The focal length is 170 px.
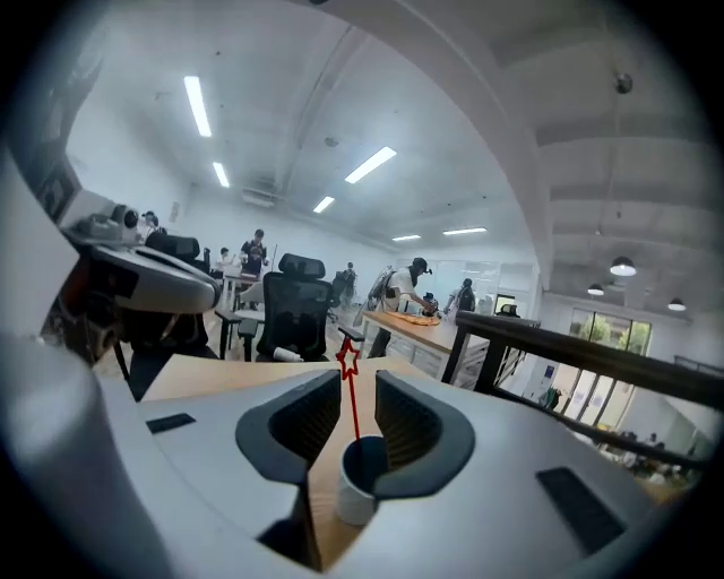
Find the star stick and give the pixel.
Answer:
(353, 406)

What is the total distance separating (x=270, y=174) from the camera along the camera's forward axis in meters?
3.954

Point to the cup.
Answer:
(353, 485)

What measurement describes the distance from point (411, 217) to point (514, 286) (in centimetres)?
417.1

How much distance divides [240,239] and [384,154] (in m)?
5.084

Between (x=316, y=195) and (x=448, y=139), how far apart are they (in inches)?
165.49

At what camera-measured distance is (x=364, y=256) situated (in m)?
6.565

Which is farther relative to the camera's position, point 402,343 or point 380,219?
point 380,219

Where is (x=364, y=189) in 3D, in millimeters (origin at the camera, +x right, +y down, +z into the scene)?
(72, -2862, 4593)

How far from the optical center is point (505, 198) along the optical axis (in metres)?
3.276

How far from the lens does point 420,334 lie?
1.257m

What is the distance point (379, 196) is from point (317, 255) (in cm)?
289.6

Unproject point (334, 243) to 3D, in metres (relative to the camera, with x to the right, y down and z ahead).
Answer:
(-1.036, -1.613, 6.154)

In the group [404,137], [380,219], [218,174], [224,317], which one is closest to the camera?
[224,317]

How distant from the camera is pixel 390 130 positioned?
7.798ft

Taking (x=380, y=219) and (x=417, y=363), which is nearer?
(x=417, y=363)

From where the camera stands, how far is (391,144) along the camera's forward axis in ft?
8.942

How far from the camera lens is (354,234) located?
645.1 cm

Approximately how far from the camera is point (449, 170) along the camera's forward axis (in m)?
3.079
